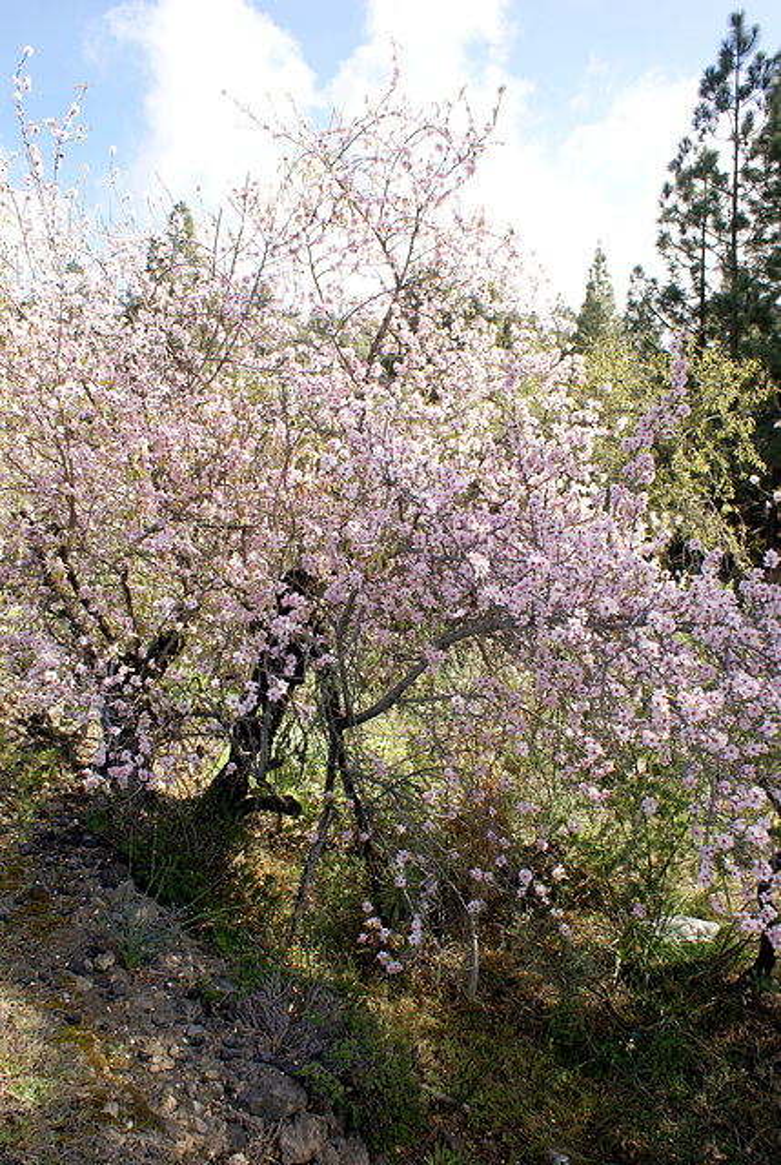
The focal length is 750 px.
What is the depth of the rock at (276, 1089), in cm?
323.6
